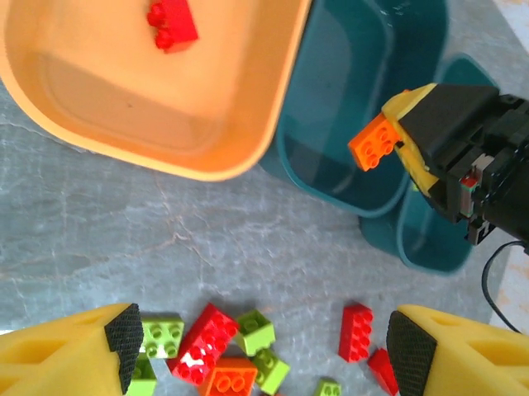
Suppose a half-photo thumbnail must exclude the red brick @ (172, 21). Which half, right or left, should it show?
Right
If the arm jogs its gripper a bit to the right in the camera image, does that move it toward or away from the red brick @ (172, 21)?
Away from
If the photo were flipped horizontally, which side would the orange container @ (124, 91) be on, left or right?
Right
